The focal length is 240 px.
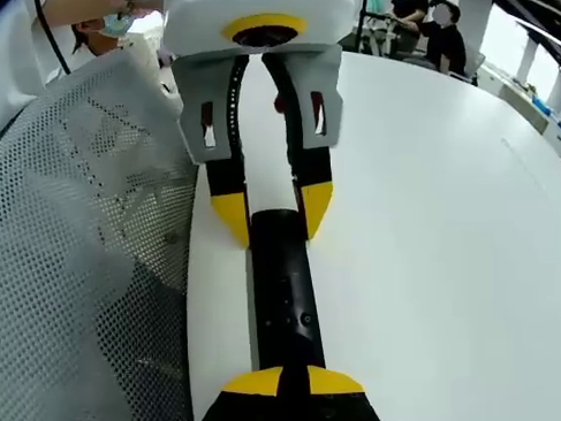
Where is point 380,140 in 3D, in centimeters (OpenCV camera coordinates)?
(12.2, -9.0, 27.6)

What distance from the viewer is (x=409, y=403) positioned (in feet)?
0.34

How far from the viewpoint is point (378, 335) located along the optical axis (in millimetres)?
136

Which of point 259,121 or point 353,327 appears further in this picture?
point 259,121

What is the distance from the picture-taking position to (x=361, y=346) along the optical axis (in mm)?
132

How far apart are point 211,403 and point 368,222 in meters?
0.18

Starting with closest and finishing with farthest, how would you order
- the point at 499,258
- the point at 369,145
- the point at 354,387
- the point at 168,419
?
the point at 354,387
the point at 168,419
the point at 499,258
the point at 369,145

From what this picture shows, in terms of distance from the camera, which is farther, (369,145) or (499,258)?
(369,145)

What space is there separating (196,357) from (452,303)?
19.3cm

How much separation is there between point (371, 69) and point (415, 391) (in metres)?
0.62

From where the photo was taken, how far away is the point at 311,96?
0.13 m

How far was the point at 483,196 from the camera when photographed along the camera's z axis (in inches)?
8.87

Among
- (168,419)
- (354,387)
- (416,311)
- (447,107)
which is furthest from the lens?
(447,107)

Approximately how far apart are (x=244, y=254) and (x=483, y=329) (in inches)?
8.13

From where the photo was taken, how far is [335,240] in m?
0.18

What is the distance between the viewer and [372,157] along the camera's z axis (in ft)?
0.83

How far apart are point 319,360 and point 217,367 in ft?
0.21

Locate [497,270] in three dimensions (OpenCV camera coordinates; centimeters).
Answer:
(21.0, 4.8, 16.1)

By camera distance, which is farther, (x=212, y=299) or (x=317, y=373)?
(x=212, y=299)

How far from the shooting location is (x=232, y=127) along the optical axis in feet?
0.45

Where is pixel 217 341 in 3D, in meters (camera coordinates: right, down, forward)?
(-0.042, 0.082, 0.135)

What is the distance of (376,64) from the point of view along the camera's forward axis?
537mm

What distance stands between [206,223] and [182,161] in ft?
0.28
